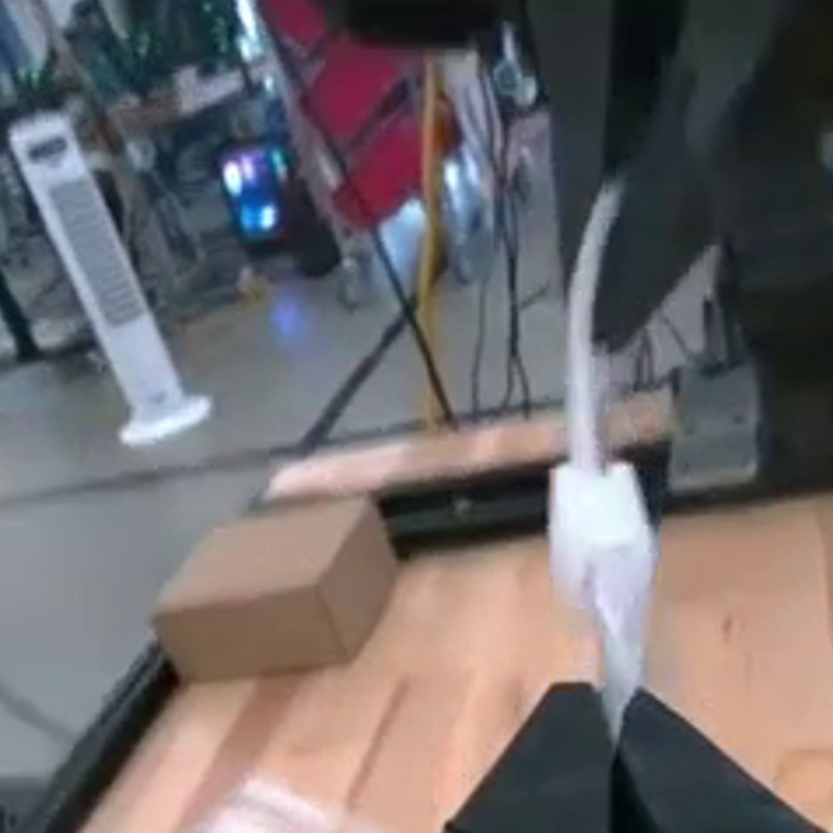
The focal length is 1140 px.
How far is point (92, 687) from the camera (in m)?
2.347
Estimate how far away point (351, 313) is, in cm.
430.0
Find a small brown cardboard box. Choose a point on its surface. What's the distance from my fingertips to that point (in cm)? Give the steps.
Where the fingertips would meet: pixel (608, 748), depth ≈ 11.0 cm
Small brown cardboard box: pixel (271, 603), depth ≈ 61.1 cm
Forward = object depth - fingertip depth = 61.1 - 11.0 = 50.1 cm
Right of the fingertips ≈ -13.5 cm
Down from the fingertips ≈ 1.0 cm
Distance = sqrt(forward^2 + right^2 + down^2) = sqrt(50.1^2 + (-13.5)^2 + 1.0^2) = 51.9 cm
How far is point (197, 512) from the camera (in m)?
3.017
